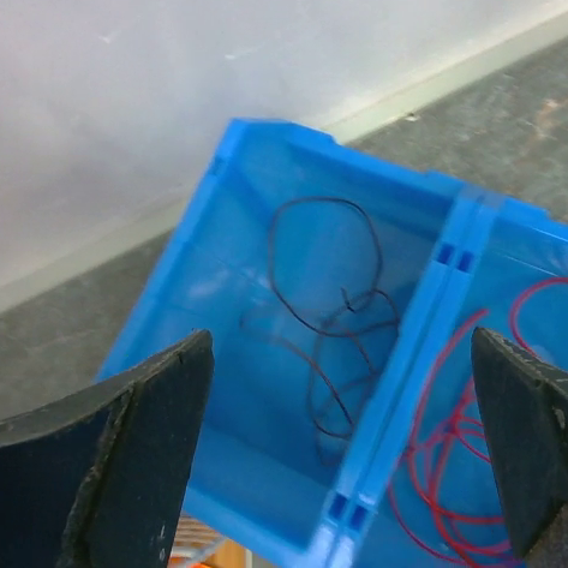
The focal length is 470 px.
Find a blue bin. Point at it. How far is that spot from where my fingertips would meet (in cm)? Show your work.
Where the fingertips would meet: at (339, 342), depth ≈ 14.9 cm
Blue bin: at (261, 484), depth ≈ 28.1 cm
Ahead = object depth - fingertip depth = 28.1 - 14.9 = 13.2 cm
Right of the fingertips ≈ -4.9 cm
Down from the fingertips ≈ 10.3 cm
Straight-line distance = sqrt(ahead^2 + right^2 + down^2) = sqrt(13.2^2 + (-4.9)^2 + 10.3^2) = 17.4 cm
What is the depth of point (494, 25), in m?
0.372
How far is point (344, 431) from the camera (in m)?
0.331
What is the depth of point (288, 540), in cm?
22.2
